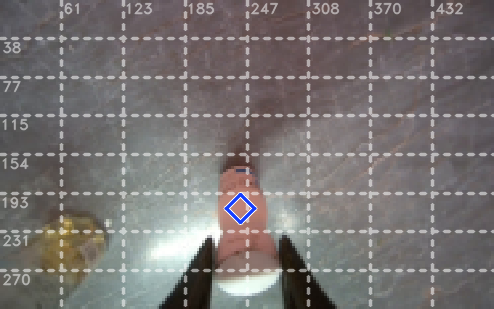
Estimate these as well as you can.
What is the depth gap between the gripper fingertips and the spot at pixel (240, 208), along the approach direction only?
0.015m

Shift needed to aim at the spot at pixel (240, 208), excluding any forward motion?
0.001m left and 0.013m up

